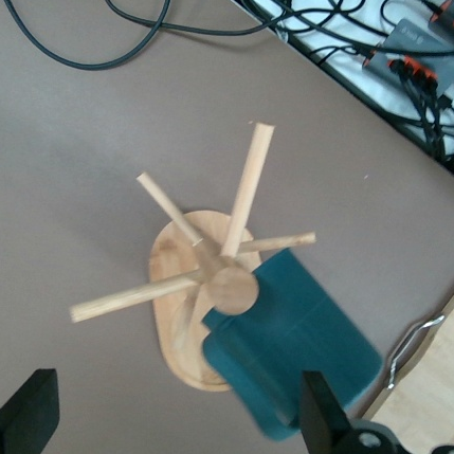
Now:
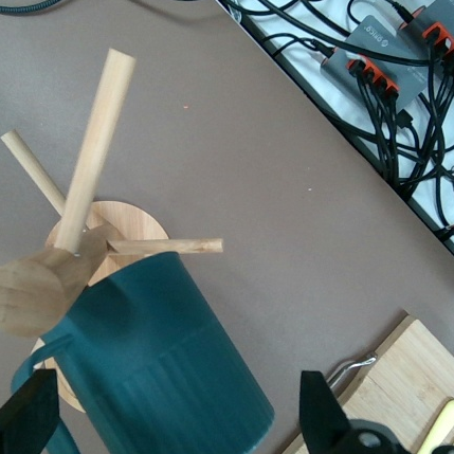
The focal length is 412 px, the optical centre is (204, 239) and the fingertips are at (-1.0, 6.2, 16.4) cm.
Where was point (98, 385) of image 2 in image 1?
[258, 348]
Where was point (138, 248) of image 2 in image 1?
[248, 247]
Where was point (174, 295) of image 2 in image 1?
[300, 279]
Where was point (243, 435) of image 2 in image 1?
[360, 377]
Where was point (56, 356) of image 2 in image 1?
[220, 332]
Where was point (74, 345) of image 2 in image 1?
[237, 322]
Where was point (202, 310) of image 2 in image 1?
[319, 287]
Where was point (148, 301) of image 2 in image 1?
[285, 285]
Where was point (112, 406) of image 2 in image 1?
[268, 362]
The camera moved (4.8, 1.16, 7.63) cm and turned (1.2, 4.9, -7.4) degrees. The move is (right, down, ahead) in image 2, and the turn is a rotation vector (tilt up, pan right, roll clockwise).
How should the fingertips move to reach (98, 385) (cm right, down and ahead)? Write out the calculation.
In image 1: (258, 348)
Lens distortion: small
With the camera's turn undone = (258, 348) rotated by (-1.2, -4.9, 7.4) degrees = (208, 360)
Parallax in x = 208 − 98 = 110 px
Pixels from centre = 208 − 204 = 4 px
Depth = (focal length × move right − pixels from centre × move ahead) ÷ parallax = (412 × 4.8 − 4 × 7.63) ÷ 110 = (1977.6 − 30.52) ÷ 110 = 1947.08 ÷ 110 = 17.7 cm
Right of the camera = (x − centre x) × depth ÷ focal length = (98 − 204) × 17.7 ÷ 412 = -4.6 cm
Down from the camera = (y − centre y) × depth ÷ focal length = (385 − 239) × 17.7 ÷ 412 = 6.3 cm
Offset = (right, down, depth) − fingertips = (-4.6, 6.3, 17.7) − (-1.0, 6.2, 16.4) = (-3.6, 0.1, 1.3) cm
Between the fingers? maybe
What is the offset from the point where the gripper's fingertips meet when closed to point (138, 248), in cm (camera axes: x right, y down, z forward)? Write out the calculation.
In image 1: (248, 247)
Lens distortion: small
With the camera's turn undone = (248, 247) rotated by (-1.2, -4.9, 7.4) degrees = (211, 259)
Parallax in x = 211 − 138 = 73 px
Pixels from centre = 211 − 204 = 7 px
Depth = (focal length × move right − pixels from centre × move ahead) ÷ parallax = (412 × 4.8 − 7 × 7.63) ÷ 73 = (1977.6 − 53.41) ÷ 73 = 1924.19 ÷ 73 = 26.4 cm
Right of the camera = (x − centre x) × depth ÷ focal length = (138 − 204) × 26.4 ÷ 412 = -4.2 cm
Down from the camera = (y − centre y) × depth ÷ focal length = (248 − 239) × 26.4 ÷ 412 = 0.6 cm
Offset = (right, down, depth) − fingertips = (-4.2, 0.6, 26.4) − (-1.0, 6.2, 16.4) = (-3.2, -5.6, 10.0) cm
Between the fingers? no
